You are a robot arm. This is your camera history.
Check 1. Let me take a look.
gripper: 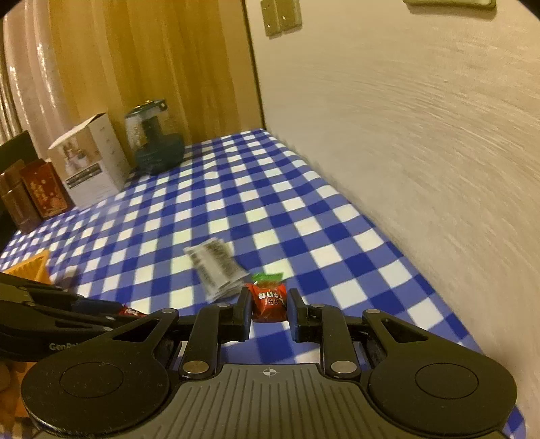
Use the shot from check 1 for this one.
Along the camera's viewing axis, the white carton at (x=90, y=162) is 44 cm out.
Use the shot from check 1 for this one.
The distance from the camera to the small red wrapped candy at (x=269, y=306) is 13 cm.
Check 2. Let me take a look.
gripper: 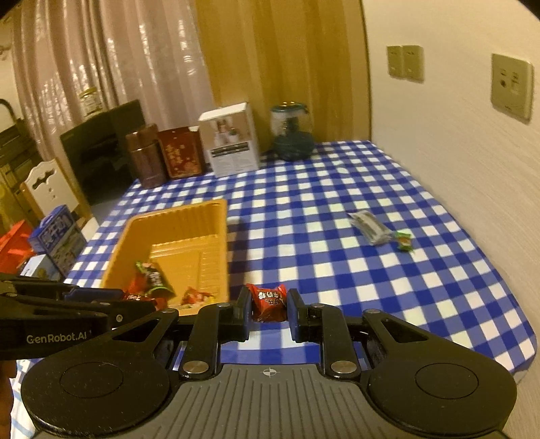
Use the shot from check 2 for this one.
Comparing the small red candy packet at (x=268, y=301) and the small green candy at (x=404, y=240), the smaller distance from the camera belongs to the small red candy packet.
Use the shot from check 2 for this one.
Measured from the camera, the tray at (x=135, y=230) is 47 cm away.
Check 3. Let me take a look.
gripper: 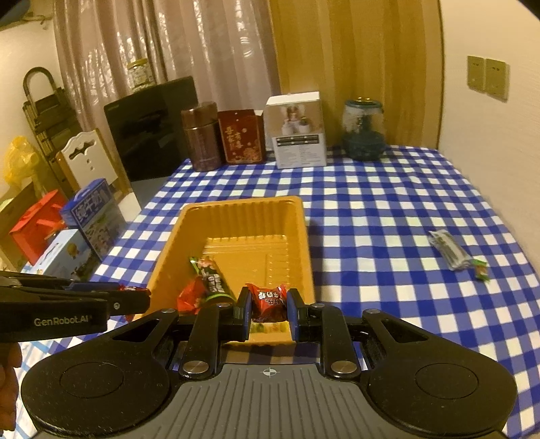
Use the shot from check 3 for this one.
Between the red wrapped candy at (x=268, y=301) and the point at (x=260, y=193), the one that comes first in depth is the red wrapped candy at (x=268, y=301).
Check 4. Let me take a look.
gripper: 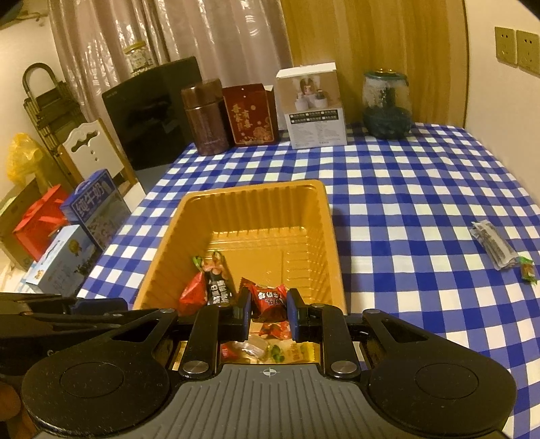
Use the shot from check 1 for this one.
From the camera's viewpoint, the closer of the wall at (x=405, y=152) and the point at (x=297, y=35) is the wall at (x=405, y=152).
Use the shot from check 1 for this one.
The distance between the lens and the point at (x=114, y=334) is 7 cm.
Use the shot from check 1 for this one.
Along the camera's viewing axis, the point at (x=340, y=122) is 30 cm out.
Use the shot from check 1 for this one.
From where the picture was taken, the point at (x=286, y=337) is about 21 cm away.
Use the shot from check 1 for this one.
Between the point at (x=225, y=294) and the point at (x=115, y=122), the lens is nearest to the point at (x=225, y=294).
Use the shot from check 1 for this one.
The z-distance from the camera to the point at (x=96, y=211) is 47 cm.
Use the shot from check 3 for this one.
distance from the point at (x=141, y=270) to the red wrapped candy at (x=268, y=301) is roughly 37 cm
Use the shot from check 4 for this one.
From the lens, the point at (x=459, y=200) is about 34 cm away.
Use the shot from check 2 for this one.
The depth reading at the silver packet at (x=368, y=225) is 41 cm.
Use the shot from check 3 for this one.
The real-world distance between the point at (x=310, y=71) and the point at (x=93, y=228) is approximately 93 cm.
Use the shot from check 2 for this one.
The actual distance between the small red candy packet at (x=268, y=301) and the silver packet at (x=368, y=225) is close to 33 cm.
